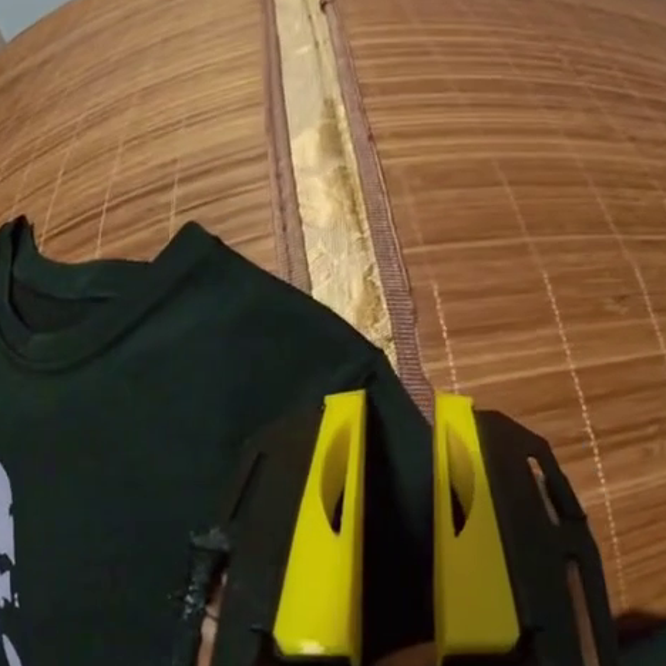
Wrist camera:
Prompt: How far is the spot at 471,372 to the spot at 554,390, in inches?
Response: about 2 in

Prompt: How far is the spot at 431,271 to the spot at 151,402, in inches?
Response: about 7 in

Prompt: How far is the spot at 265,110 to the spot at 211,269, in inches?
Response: about 7 in

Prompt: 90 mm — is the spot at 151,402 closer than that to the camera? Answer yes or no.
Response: no

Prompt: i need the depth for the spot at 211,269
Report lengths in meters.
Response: about 0.24 m

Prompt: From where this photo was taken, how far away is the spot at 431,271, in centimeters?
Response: about 23 cm

